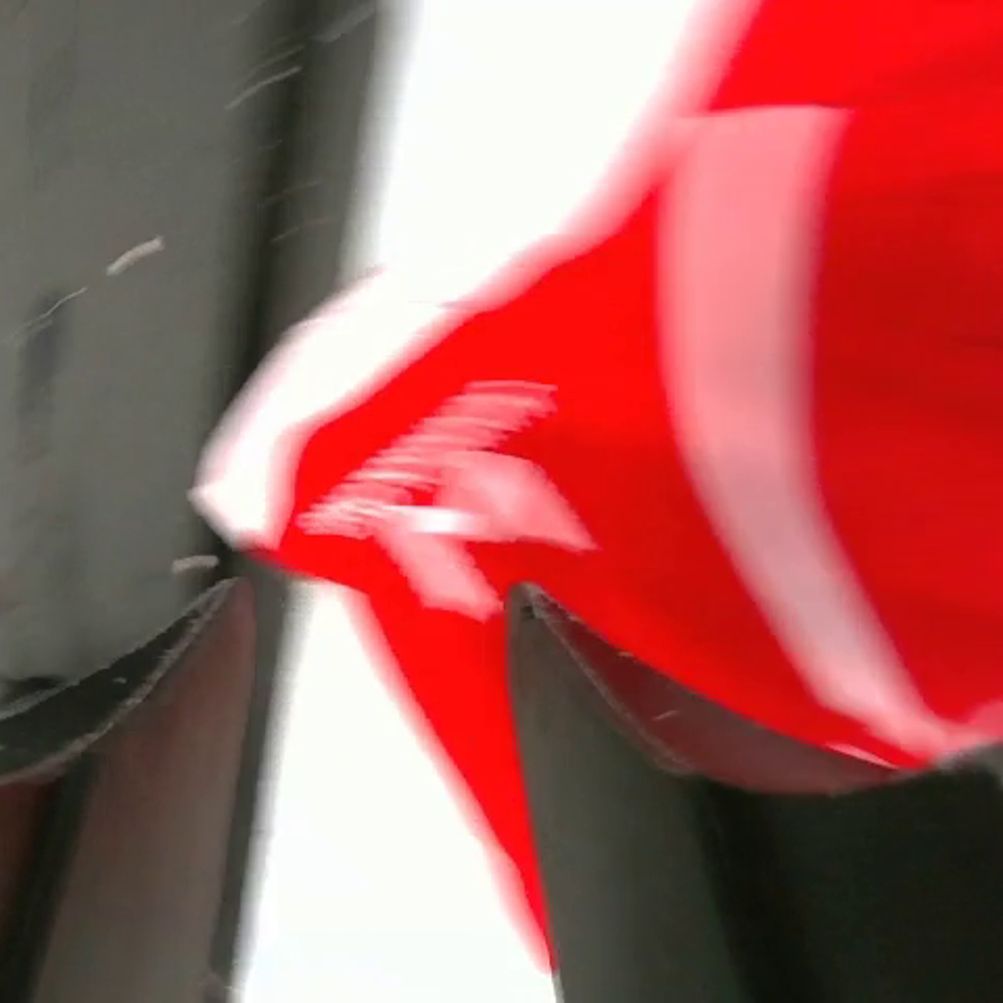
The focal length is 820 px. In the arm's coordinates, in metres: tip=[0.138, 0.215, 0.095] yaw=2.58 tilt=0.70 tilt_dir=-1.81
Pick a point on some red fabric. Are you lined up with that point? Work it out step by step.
Red fabric: pixel (914, 356)
Where the gripper would land, going straight down: (453, 505)
Error right in the image ~ 0.106 m
Error up in the image ~ 0.040 m
Image right, in the arm's axes = (cos(yaw), sin(yaw)) = (cos(2.58), sin(2.58)) = (-0.846, 0.533)
Image up, in the arm's axes = (-sin(yaw), cos(yaw)) = (-0.533, -0.846)
Move = error right * image right + error up * image up = 0.106 * (-0.846, 0.533) + 0.040 * (-0.533, -0.846) = (-0.111, 0.023) m
Target = tip + move = (0.138, 0.215) + (-0.111, 0.023) = (0.027, 0.238) m
Distance to move = sqrt((-0.111)**2 + 0.023**2) = 0.113 m
Lined up (within 0.02 m)? 0.113 >= 0.02, so no
